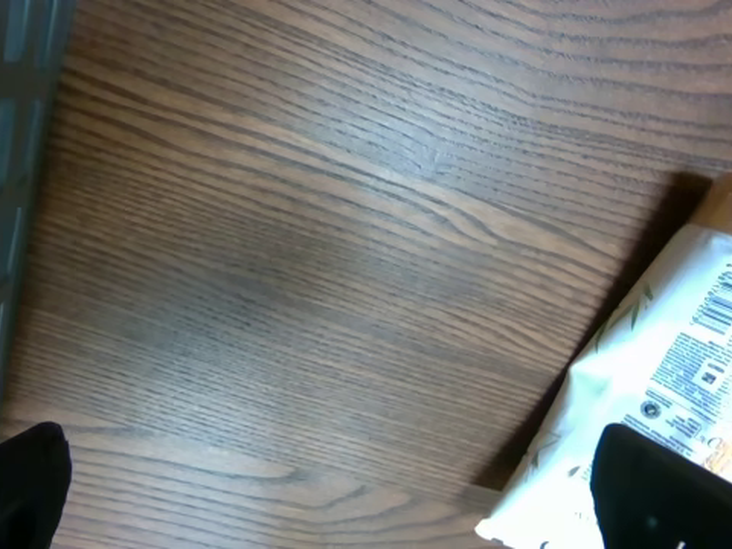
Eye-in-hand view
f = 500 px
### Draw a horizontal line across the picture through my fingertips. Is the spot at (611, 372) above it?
Yes

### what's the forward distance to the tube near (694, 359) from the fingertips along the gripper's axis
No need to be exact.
0.11 metres

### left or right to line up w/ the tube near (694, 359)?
Right

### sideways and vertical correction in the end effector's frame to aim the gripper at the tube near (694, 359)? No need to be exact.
Right: 0.16 metres, then down: 0.06 metres

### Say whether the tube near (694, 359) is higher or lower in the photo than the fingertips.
Higher

